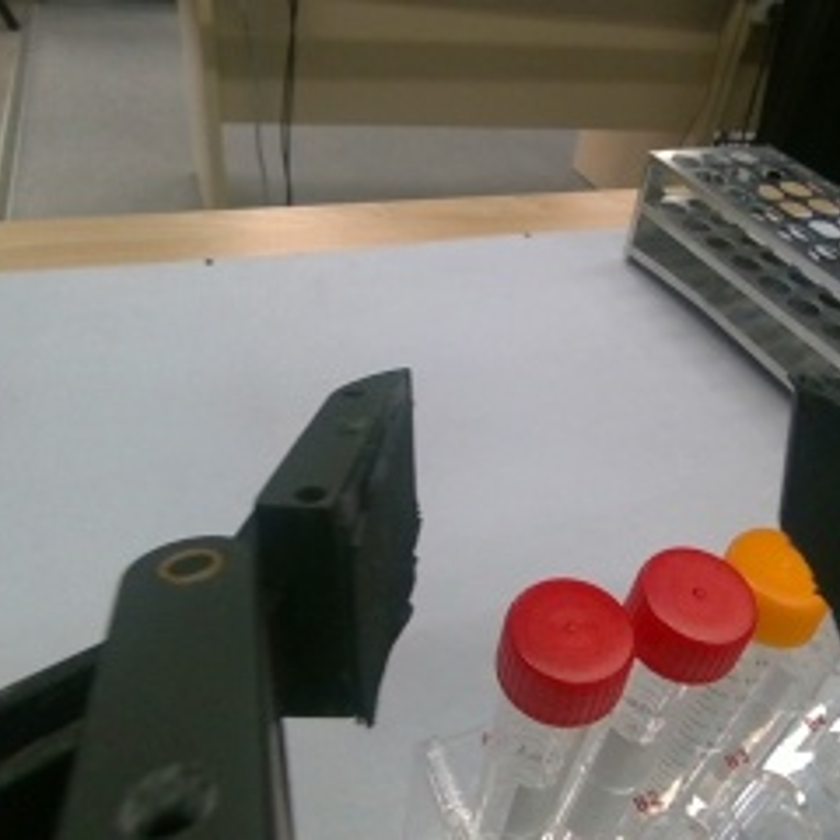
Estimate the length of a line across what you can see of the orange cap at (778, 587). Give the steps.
Actual span ≈ 2.1 cm
Endpoints: (760, 530), (797, 643)
Span in pixels = √((797 − 760)² + (643 − 530)²) = 119 px
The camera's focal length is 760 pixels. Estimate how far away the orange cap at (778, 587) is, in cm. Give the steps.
Depth = focal length × actual span / span in pixels = 760 × 2.1 / 119 = 13.4 cm
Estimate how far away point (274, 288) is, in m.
0.409
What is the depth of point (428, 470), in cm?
32.0
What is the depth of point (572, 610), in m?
0.118
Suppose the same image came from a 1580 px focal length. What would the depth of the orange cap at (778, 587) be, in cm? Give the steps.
Depth = focal length × actual span / span in pixels = 1580 × 2.1 / 119 = 27.9 cm
